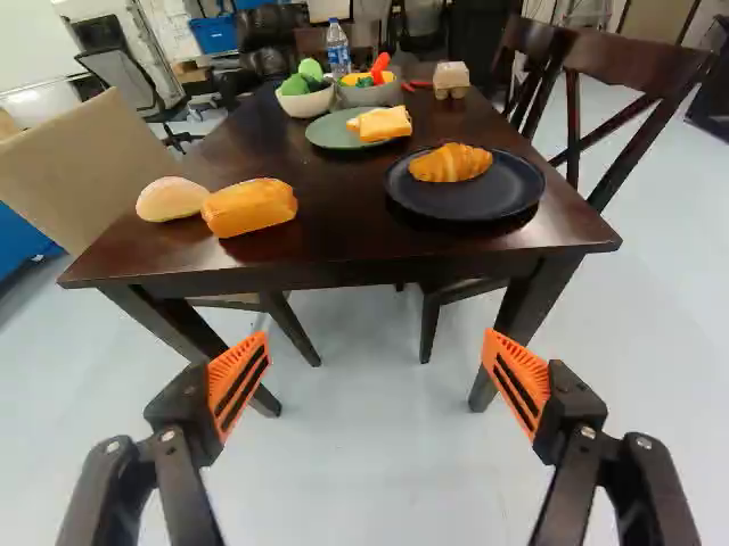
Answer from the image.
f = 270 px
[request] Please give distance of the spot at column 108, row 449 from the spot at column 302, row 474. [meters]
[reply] About 0.843 meters.
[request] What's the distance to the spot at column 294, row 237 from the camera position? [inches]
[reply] About 15.4 inches.
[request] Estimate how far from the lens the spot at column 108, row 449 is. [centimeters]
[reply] About 9.9 centimeters.
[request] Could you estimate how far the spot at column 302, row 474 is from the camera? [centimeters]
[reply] About 77.7 centimeters.
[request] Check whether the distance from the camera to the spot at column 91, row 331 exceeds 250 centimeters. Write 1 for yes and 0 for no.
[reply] 0
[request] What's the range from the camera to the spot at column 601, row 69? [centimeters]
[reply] About 58.2 centimeters.
